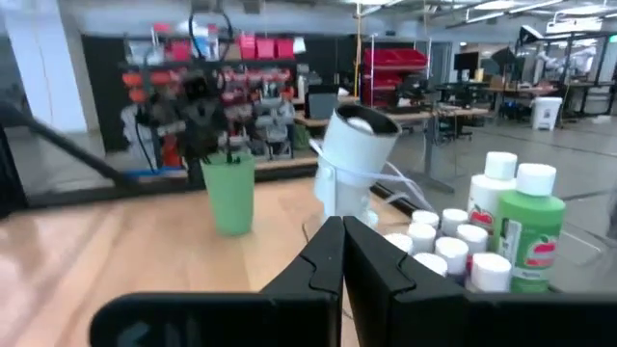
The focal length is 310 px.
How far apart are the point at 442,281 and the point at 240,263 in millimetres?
411

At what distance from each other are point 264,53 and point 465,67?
120.99 inches

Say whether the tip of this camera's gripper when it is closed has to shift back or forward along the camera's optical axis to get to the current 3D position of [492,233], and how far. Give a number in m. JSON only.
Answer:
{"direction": "forward", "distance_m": 0.205}

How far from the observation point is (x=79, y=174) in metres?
3.093

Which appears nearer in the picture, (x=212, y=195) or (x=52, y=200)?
(x=212, y=195)

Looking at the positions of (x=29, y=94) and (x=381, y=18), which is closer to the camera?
(x=29, y=94)

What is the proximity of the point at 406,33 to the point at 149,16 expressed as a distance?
11.498 ft

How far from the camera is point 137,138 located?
2484 millimetres

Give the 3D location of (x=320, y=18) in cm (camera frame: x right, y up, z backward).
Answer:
(15.2, 222.9, -444.8)

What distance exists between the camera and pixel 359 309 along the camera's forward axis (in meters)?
0.082

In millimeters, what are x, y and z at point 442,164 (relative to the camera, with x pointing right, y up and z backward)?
(1459, 125, -3438)

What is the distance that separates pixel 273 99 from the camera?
87.90 inches

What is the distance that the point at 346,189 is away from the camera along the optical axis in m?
0.488

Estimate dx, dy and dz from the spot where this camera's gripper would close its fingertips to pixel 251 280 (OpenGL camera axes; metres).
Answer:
(-0.086, -0.115, -0.294)

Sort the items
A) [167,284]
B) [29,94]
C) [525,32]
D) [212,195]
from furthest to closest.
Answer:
[525,32], [29,94], [212,195], [167,284]

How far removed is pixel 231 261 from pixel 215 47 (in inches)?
77.27

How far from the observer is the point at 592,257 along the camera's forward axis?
1.687 metres

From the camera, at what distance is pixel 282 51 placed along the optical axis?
217.1 cm

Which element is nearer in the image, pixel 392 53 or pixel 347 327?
pixel 347 327

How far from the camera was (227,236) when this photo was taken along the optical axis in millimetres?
516

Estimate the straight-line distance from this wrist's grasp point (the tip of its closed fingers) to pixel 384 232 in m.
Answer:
0.421

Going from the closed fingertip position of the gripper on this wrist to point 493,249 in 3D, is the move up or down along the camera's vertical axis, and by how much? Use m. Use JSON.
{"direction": "down", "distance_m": 0.052}

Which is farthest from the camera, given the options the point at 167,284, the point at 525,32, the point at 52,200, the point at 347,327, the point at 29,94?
the point at 525,32

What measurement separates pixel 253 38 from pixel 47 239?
1.875 meters

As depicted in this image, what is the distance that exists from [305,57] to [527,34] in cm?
323.5

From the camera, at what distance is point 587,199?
94.55 inches

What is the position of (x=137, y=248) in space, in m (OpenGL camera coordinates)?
(-0.269, -0.113, -0.487)
